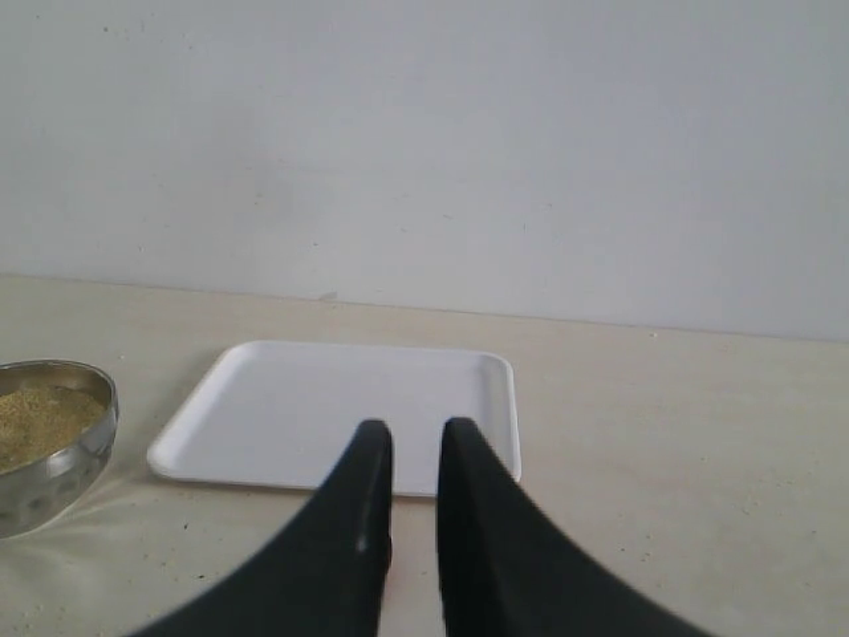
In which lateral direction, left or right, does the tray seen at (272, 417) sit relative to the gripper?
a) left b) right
a
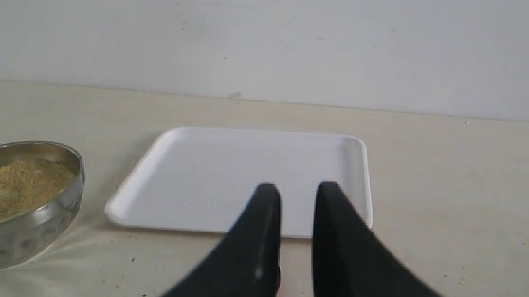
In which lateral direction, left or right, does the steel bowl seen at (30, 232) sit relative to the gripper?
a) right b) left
b
